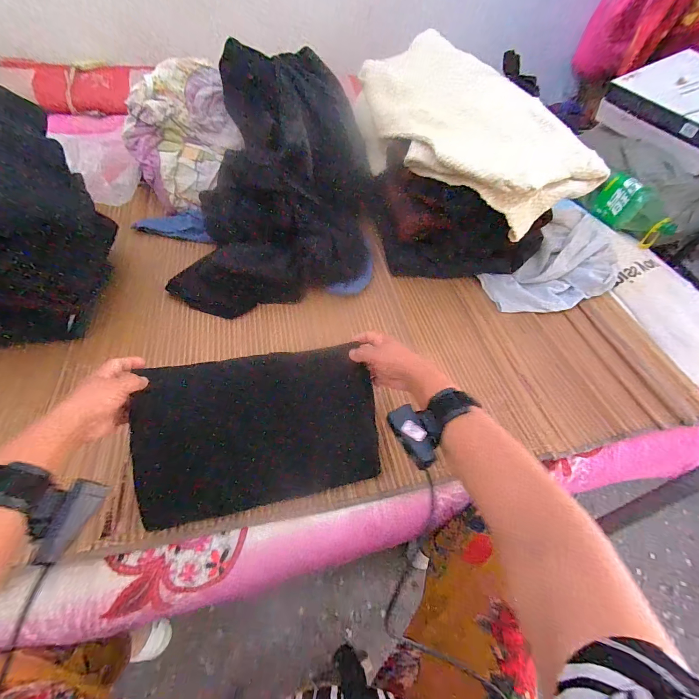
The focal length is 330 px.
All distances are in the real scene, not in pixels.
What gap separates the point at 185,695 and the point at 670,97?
163.4 cm

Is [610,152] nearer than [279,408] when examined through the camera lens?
No

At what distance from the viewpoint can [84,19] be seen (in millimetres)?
997

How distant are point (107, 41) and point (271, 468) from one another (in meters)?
1.479

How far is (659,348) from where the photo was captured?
0.628 meters

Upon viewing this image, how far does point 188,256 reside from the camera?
2.218ft

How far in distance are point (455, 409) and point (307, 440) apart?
219 millimetres

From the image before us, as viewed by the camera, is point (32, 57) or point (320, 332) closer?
point (320, 332)

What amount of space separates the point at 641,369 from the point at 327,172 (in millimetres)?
707

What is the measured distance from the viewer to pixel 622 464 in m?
0.547

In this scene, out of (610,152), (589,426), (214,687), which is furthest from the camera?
(610,152)

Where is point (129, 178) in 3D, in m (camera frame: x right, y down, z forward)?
(-0.511, -0.397, 0.756)

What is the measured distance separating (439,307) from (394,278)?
4.44 inches

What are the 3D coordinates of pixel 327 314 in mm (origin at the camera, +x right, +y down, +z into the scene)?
(-42, -68, 635)

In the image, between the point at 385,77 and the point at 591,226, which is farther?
the point at 591,226

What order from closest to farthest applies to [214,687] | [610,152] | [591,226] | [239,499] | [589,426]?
[239,499], [589,426], [214,687], [591,226], [610,152]

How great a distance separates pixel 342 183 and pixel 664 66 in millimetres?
926

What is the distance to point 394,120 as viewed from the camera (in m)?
0.614

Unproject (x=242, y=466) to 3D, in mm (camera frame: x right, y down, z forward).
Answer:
(-147, 161, 445)

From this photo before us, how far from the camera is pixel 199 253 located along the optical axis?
68.6 cm

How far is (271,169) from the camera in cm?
60.1

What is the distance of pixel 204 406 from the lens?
43.9 centimetres

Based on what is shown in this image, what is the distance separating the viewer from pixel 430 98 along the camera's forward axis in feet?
1.978
